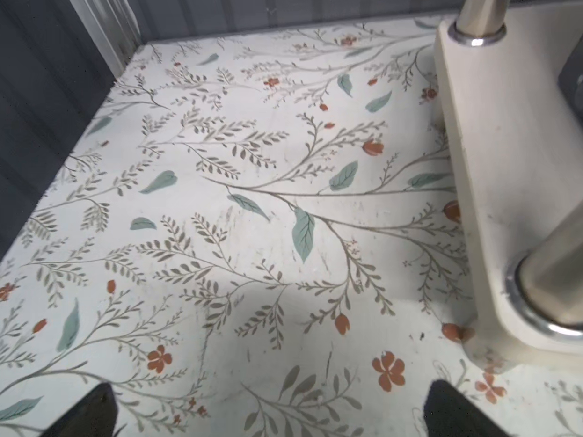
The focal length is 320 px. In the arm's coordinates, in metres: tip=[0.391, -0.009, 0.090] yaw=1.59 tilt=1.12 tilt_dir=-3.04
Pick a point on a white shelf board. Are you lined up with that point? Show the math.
White shelf board: at (528, 163)
Going straight down, the gripper lands at: (296, 426)
Error right in the picture ≈ 0.112 m
Error up in the picture ≈ 0.082 m
Picture right, in the arm's axes = (cos(yaw), sin(yaw)) = (cos(1.59), sin(1.59)) = (-0.019, 1.000)
Picture up, in the arm's axes = (-sin(yaw), cos(yaw)) = (-1.000, -0.019)
Move = error right × picture right + error up × picture up = 0.112 × (-0.019, 1.000) + 0.082 × (-1.000, -0.019) = (-0.084, 0.110) m
Target = tip + move = (0.391, -0.009) + (-0.084, 0.110) = (0.307, 0.101) m
Length of the move = √((-0.084)² + 0.110²) = 0.138 m
Lined up (within 0.02 m)? 0.138 ≥ 0.02, so no
